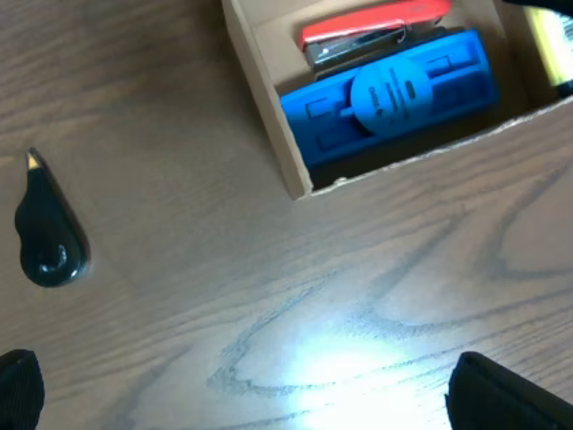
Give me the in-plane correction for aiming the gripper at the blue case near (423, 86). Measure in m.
right 0.12m, then up 0.02m
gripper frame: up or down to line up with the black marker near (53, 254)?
down
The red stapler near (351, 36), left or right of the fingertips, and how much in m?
right 0.08m
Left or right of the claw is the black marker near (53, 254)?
left
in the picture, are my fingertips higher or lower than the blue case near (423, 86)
lower
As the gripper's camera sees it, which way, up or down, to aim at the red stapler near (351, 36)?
up
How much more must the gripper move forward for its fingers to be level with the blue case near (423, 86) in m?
0.23m
